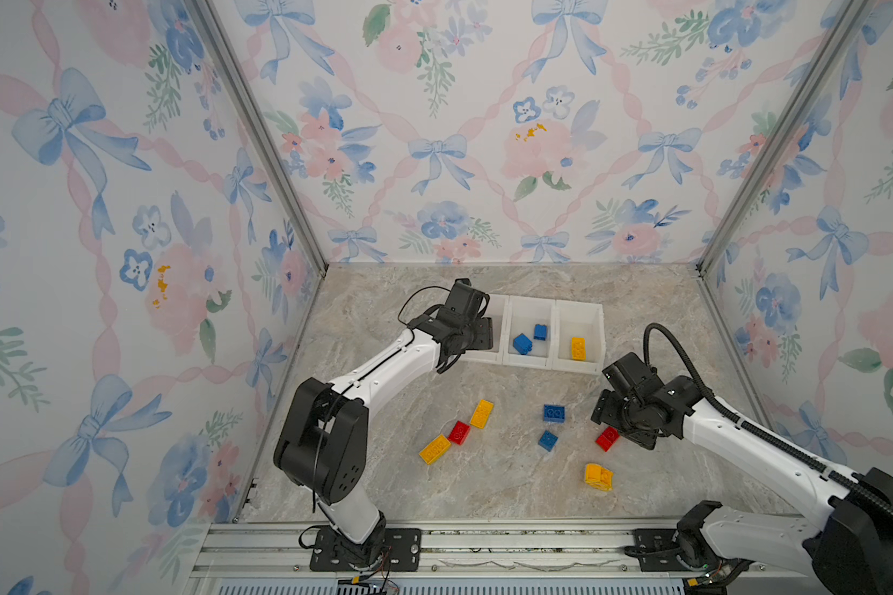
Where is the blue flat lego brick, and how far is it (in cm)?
(552, 413), 91.4 cm
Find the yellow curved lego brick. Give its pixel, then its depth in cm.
(579, 346), 102.7 cm
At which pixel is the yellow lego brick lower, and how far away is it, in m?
(430, 453), 0.856 m
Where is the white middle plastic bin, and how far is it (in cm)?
(530, 322), 108.8 cm
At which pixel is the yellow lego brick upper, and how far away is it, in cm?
(481, 414), 91.1 cm
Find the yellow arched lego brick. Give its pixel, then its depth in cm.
(595, 475), 80.7 cm
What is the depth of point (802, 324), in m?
0.895
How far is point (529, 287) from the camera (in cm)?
117.8
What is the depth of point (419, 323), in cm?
64.8
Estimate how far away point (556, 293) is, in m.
1.170
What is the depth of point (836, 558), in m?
0.420
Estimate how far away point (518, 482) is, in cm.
83.8
